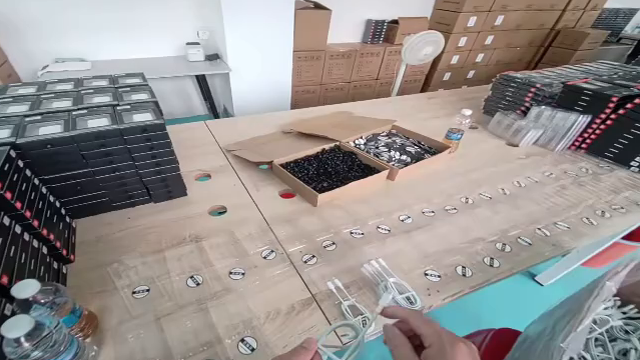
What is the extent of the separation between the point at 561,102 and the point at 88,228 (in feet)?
5.893

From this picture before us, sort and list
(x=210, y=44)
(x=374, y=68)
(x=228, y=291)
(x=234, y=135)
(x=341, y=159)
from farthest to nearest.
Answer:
(x=374, y=68), (x=210, y=44), (x=234, y=135), (x=341, y=159), (x=228, y=291)

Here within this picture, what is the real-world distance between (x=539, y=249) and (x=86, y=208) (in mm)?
1196

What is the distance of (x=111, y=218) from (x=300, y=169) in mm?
576

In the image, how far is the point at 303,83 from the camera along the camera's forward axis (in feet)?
8.886

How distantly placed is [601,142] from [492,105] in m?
0.463

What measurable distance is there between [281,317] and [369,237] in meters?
0.327

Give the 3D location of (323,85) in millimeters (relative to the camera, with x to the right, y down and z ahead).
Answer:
(30, -1134, 2819)

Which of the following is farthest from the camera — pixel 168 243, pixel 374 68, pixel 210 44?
pixel 374 68

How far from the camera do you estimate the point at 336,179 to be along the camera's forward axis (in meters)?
1.006

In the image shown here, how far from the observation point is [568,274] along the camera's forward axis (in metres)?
1.658

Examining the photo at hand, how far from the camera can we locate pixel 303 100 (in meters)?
2.924

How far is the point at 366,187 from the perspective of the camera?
3.358 feet

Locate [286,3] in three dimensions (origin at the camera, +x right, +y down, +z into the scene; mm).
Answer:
(-225, -1588, 2033)

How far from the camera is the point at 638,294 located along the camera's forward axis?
2.827 ft

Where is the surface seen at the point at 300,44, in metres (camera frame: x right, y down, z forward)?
(-0.156, -1.444, 2.455)

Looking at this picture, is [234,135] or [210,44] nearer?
[234,135]

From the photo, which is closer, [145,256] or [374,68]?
[145,256]

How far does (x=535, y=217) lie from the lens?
99.0cm

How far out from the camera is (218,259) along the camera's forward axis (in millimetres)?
751

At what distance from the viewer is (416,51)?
221.2 cm

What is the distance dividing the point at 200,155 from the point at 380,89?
94.45 inches

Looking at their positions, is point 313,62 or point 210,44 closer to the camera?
point 210,44
